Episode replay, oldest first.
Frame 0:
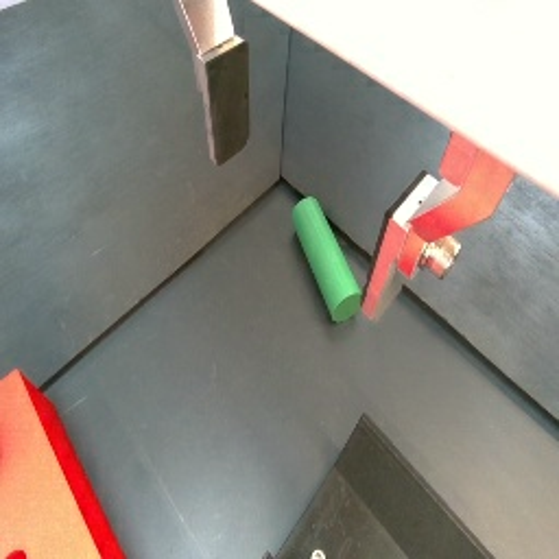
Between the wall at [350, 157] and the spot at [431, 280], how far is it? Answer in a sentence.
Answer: From the spot at [431, 280] to the wall at [350, 157] it is 126 mm.
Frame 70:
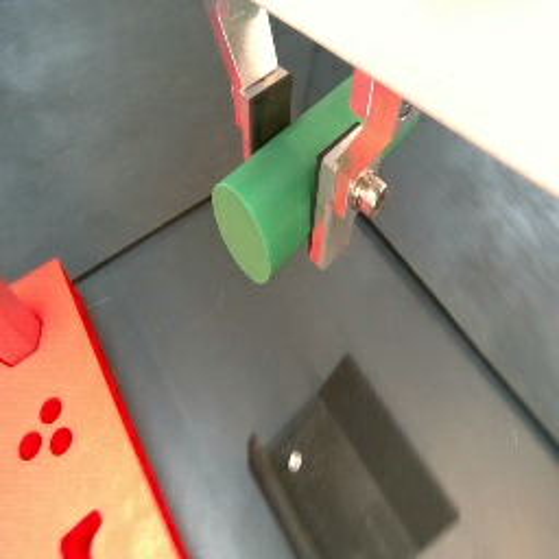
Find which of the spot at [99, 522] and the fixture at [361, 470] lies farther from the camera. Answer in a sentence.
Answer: For the spot at [99, 522] versus the fixture at [361, 470], the deeper object is the fixture at [361, 470].
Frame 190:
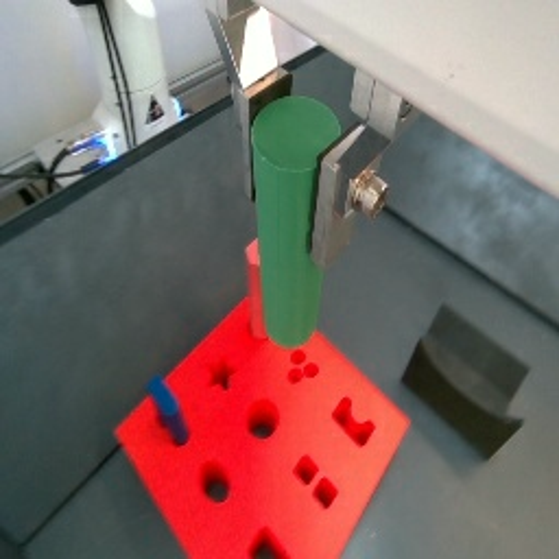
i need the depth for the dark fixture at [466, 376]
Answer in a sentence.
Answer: The dark fixture at [466, 376] sits 462 mm from the camera.
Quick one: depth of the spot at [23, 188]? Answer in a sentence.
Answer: The range from the camera to the spot at [23, 188] is 740 mm.
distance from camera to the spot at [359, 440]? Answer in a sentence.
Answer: The spot at [359, 440] lies at roughly 396 mm from the camera.
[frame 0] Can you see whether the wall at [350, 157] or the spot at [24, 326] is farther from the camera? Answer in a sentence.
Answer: As for the wall at [350, 157] and the spot at [24, 326], the farther away is the wall at [350, 157].
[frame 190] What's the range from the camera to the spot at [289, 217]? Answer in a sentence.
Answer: The range from the camera to the spot at [289, 217] is 127 mm.
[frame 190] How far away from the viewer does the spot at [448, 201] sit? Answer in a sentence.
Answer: The spot at [448, 201] sits 589 mm from the camera.
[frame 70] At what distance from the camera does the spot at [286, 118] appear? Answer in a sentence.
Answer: The spot at [286, 118] has a depth from the camera of 150 mm.
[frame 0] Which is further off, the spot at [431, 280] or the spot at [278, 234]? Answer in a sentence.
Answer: Of the spot at [431, 280] and the spot at [278, 234], the more remote from the camera is the spot at [278, 234].
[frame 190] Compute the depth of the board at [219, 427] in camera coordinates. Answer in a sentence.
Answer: The distance from the camera to the board at [219, 427] is 374 mm.
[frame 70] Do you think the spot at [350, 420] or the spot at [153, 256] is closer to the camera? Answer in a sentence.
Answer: Depth-wise, of the spot at [350, 420] and the spot at [153, 256], the nearer is the spot at [350, 420].
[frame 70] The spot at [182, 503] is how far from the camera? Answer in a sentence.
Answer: The spot at [182, 503] lies at roughly 270 mm from the camera.
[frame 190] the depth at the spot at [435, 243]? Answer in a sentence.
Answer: The picture puts the spot at [435, 243] at a depth of 597 mm.
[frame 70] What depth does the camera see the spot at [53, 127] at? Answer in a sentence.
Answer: From where the picture was taken, the spot at [53, 127] is about 311 mm away.
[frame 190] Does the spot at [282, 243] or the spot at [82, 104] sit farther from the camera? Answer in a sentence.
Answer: Of the two, the spot at [282, 243] and the spot at [82, 104], the farther is the spot at [82, 104].
